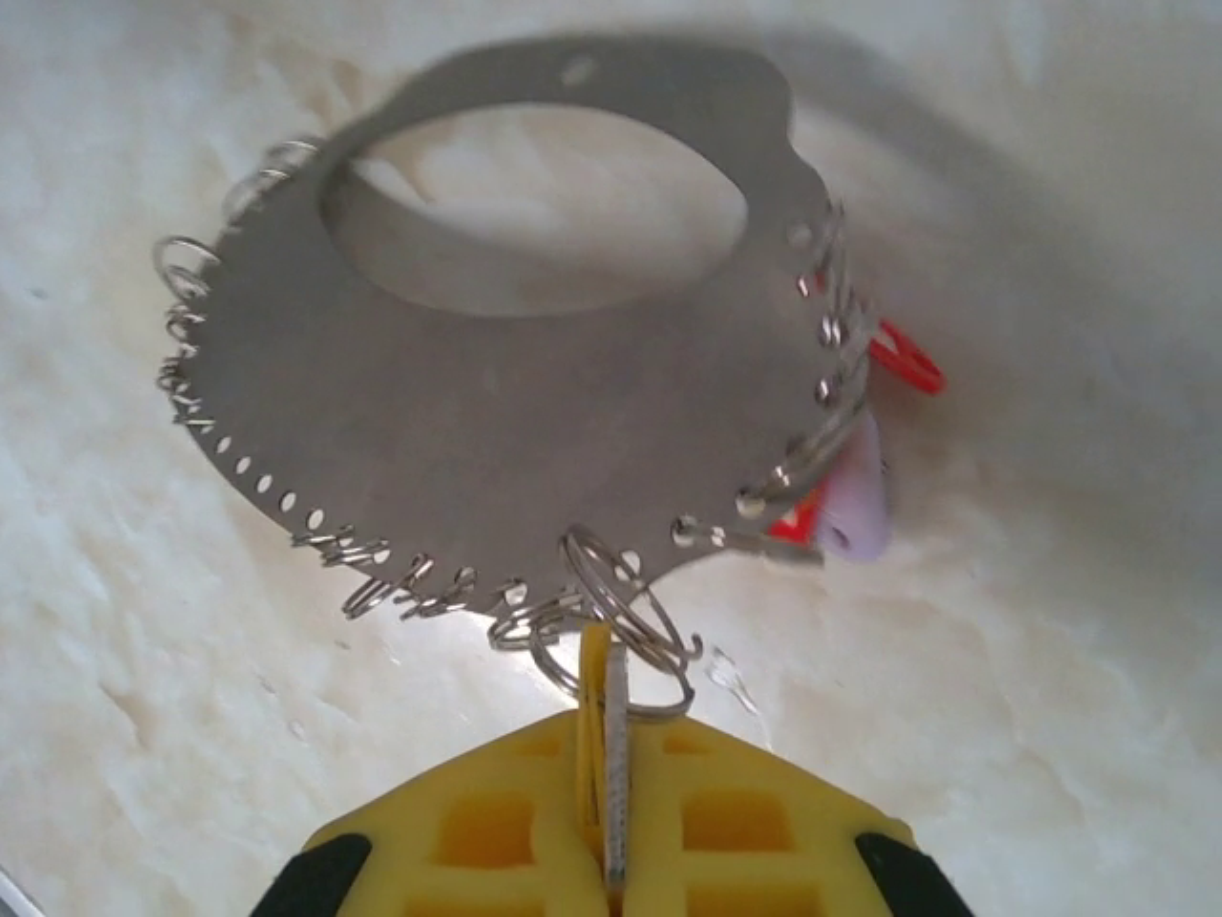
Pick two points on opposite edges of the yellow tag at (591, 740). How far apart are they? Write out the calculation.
Physical size ≈ 2.1 cm
Endpoints: (588, 844), (595, 625)
Apparent size = √((595 − 588)² + (844 − 625)²) = 219 px
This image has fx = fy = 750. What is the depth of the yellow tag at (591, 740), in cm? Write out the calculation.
Distance = focal length × physical size / apparent size = 750 × 2.1 / 219 = 7.2 cm
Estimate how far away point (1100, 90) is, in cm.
14.6
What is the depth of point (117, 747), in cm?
23.2
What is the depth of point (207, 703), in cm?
22.1
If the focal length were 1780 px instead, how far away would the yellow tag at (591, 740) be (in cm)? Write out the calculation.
Distance = focal length × physical size / apparent size = 1780 × 2.1 / 219 = 17.1 cm
